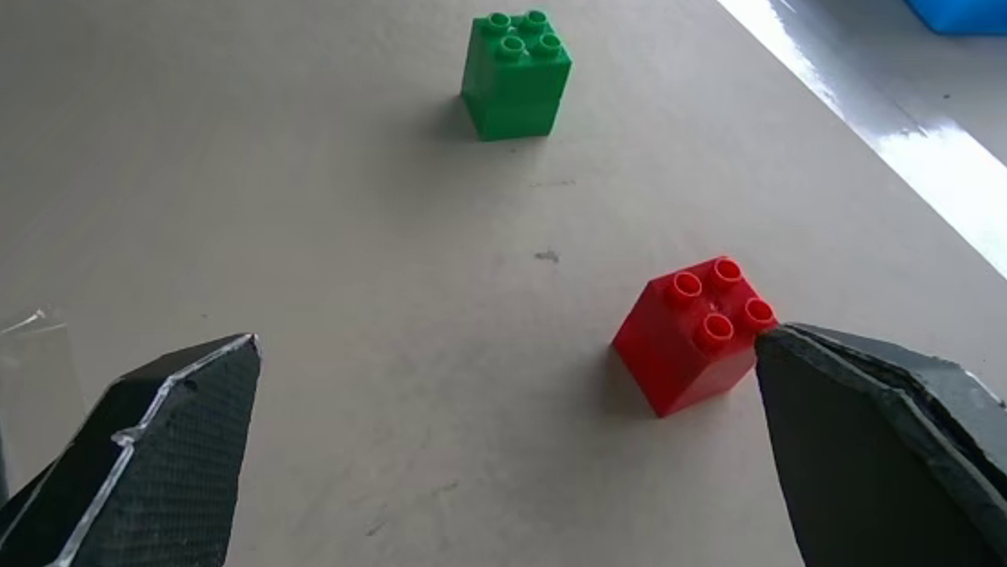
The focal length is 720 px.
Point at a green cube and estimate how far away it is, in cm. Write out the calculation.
Position in the image: (518, 64)
Edges: (514, 18), (520, 137)
Size in the image = sqrt((520 - 514)^2 + (137 - 18)^2) = 119 px
Actual size ≈ 4.6 cm
Depth = focal length * actual size / size in the image = 720 * 4.6 / 119 = 27.8 cm
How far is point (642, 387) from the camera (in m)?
0.228
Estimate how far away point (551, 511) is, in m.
0.200
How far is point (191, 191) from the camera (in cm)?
25.3
